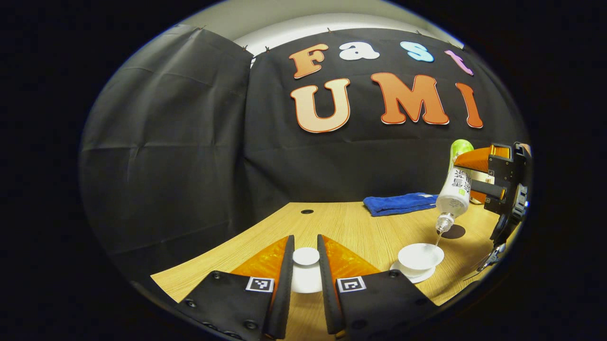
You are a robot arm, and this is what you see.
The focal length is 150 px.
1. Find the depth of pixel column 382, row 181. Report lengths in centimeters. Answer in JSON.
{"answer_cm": 62.5}
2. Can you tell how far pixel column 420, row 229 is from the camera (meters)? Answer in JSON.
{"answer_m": 0.324}
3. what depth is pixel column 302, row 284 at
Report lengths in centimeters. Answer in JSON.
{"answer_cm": 7.5}
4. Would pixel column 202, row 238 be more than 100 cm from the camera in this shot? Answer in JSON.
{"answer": false}
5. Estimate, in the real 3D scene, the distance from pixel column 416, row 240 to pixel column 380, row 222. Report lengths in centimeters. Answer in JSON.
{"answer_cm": 17.3}
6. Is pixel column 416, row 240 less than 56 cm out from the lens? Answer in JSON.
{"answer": true}
